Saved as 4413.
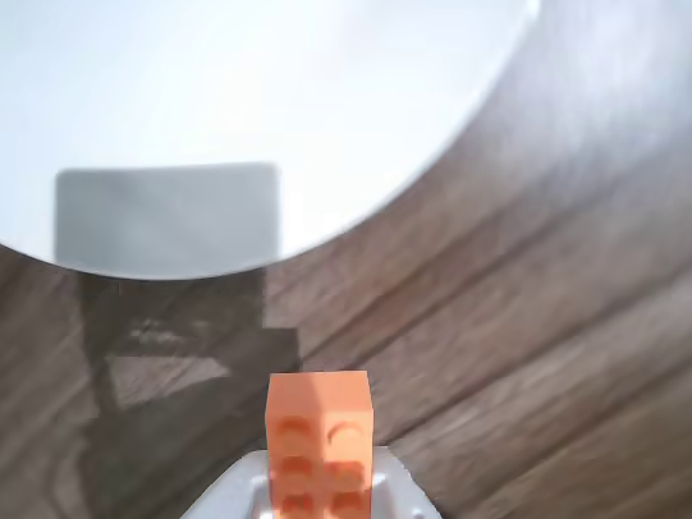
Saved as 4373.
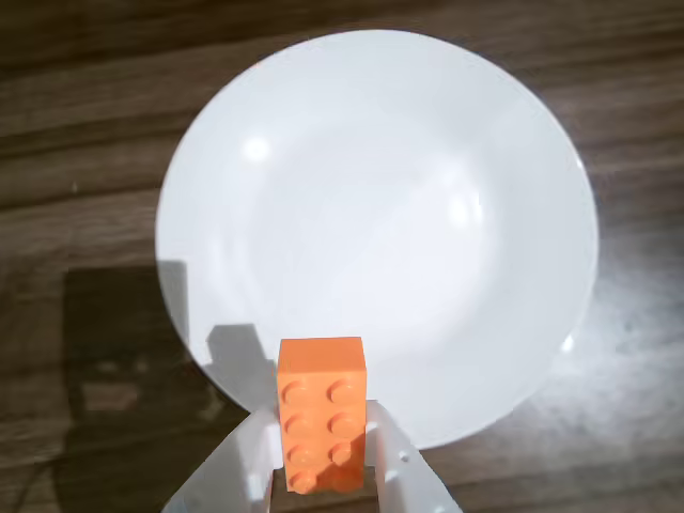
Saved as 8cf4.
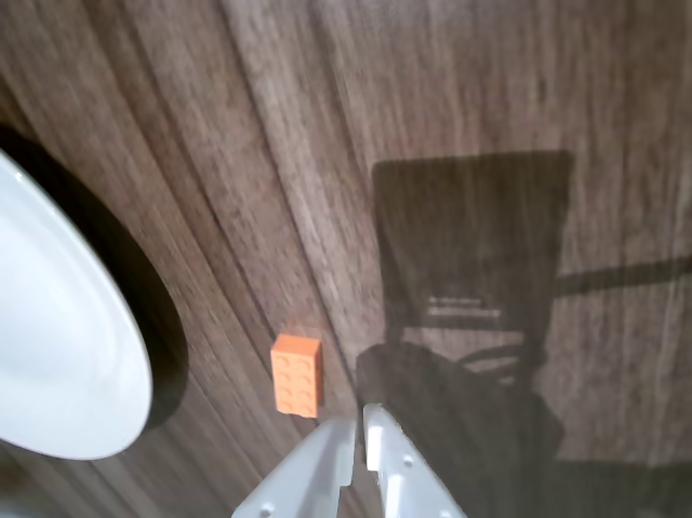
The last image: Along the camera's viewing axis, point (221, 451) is 22.2 cm out.
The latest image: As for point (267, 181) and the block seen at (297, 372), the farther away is the block seen at (297, 372).
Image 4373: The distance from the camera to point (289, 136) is 17.9 cm.
